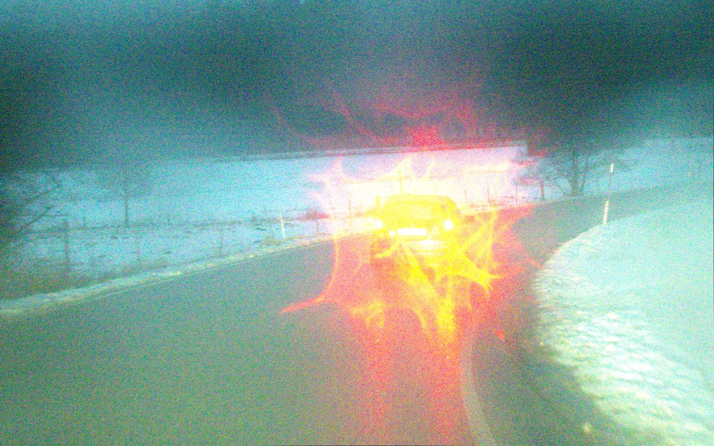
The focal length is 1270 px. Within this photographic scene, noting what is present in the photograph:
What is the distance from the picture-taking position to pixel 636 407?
950 centimetres

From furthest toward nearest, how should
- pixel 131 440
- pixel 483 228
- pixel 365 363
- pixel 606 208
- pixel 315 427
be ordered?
pixel 606 208 > pixel 483 228 > pixel 365 363 > pixel 315 427 > pixel 131 440

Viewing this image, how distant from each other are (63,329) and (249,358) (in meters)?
3.58

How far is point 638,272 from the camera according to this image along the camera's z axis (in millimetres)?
23930

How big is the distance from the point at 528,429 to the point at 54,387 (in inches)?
156

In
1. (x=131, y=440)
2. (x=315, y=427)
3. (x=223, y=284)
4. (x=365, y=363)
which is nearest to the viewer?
(x=131, y=440)

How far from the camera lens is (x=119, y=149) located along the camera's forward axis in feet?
81.3

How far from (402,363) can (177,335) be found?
318cm

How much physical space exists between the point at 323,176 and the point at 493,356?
10642 mm

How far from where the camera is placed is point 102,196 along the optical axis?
83.0 ft

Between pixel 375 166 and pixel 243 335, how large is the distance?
8807 millimetres

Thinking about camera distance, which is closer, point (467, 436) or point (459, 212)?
point (467, 436)

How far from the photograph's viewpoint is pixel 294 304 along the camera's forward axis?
17.1m

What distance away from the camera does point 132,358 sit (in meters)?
12.1

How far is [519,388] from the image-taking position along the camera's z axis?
10.7 m

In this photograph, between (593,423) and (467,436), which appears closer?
(467,436)

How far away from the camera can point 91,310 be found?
1631 cm

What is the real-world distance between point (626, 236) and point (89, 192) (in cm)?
1835

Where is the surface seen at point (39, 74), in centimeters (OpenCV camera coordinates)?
(-584, -265, 2358)

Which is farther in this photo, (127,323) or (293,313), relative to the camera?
(293,313)

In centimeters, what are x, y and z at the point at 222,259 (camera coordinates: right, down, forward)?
(-285, 89, 2752)

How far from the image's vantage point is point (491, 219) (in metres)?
22.6

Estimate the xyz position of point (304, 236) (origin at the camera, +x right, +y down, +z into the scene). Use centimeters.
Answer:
(-152, 52, 3822)
